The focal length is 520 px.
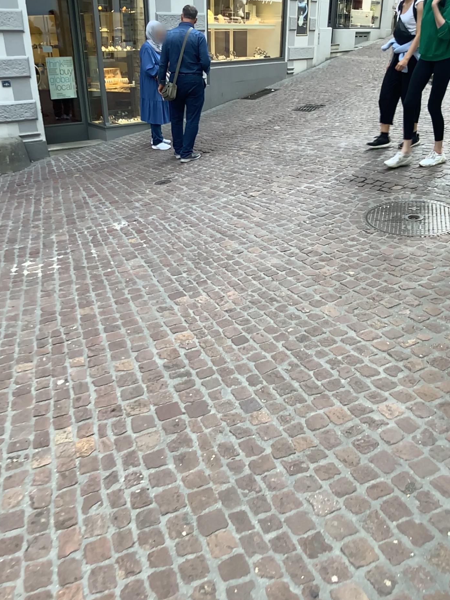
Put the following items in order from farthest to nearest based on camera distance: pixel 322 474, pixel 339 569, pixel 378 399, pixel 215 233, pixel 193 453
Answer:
pixel 215 233 → pixel 378 399 → pixel 193 453 → pixel 322 474 → pixel 339 569

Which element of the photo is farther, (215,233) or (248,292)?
(215,233)

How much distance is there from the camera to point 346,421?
2.14 m

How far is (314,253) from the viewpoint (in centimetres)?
365

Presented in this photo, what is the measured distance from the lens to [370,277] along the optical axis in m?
3.25

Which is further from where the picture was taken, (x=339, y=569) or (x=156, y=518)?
(x=156, y=518)

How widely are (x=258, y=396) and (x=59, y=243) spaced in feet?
8.91

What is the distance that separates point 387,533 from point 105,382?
1414 mm

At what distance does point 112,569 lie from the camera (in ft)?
5.29

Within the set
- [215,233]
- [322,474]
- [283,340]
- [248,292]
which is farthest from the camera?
[215,233]

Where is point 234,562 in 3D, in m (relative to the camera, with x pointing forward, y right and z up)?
(1.61, 0.03, -0.80)

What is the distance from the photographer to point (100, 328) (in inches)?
117

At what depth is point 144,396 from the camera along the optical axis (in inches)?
93.6

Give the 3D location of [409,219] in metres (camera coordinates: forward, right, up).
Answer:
(4.04, 1.42, 0.62)

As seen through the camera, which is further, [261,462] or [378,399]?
[378,399]

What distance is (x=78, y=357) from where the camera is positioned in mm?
2715

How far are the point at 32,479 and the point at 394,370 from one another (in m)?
1.61

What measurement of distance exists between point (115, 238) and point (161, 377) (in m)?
2.09

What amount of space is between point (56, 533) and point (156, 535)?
0.35 metres

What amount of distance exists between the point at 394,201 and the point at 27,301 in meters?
3.00

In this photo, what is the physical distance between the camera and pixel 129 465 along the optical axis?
6.59 ft

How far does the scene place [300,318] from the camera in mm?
2879

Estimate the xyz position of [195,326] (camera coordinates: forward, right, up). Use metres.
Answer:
(2.90, -0.16, -0.15)
